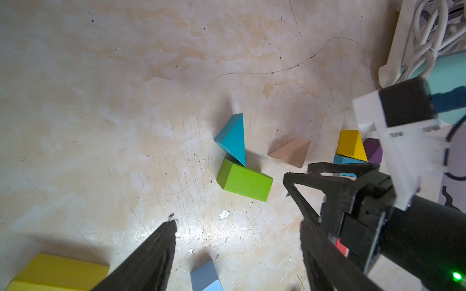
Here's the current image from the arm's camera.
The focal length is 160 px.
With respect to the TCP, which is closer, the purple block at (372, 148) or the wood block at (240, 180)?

the wood block

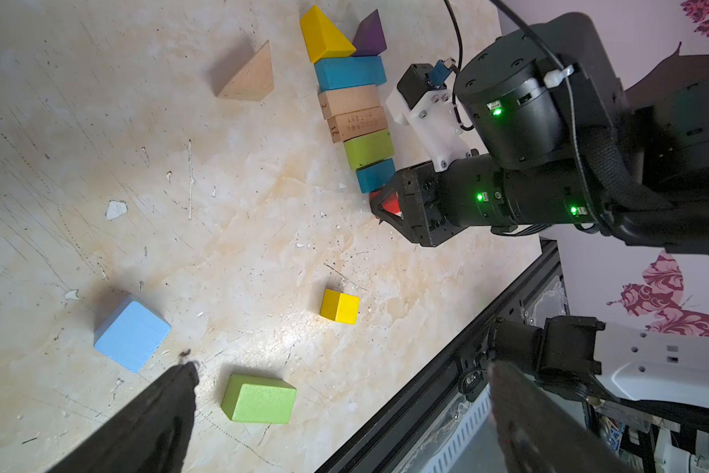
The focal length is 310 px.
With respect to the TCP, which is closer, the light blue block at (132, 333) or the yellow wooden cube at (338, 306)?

the light blue block

